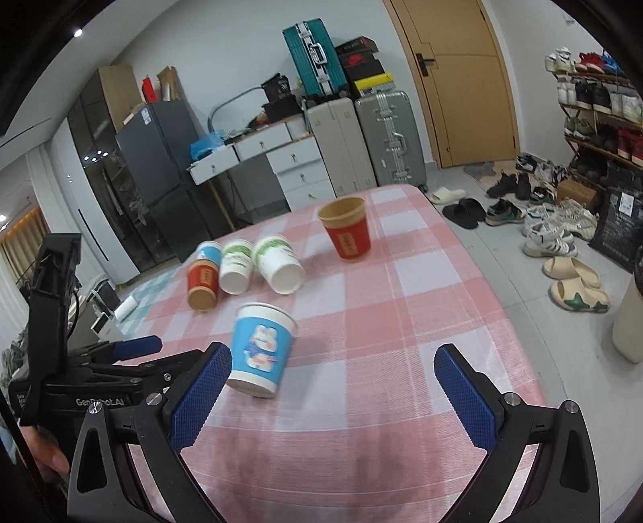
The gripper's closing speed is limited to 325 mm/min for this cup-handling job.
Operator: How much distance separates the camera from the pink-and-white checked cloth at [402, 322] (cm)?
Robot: 26 centimetres.
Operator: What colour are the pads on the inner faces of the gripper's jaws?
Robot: Blue
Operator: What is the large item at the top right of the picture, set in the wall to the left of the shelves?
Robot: A closed door
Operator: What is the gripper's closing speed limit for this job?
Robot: 325 mm/min
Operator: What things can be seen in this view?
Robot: Paper cups on a covered table, suitcases, a white desk with drawers, a fridge, a door, many shoes and a black gripper.
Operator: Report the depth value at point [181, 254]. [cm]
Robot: 198 centimetres.
